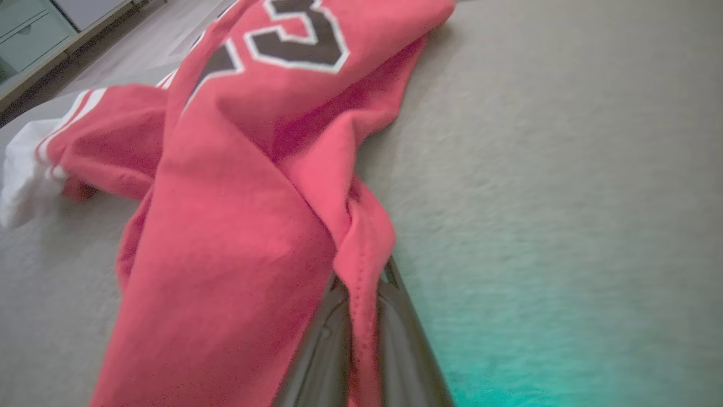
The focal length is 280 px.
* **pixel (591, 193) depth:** 0.112 metres
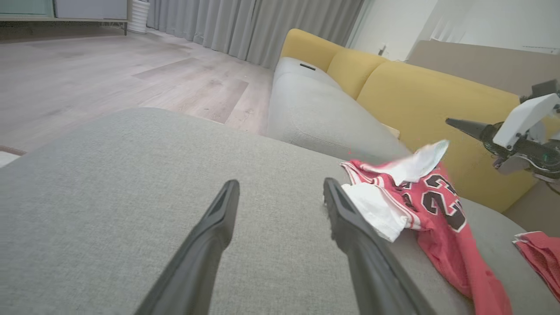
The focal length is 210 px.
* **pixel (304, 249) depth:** 0.238 metres
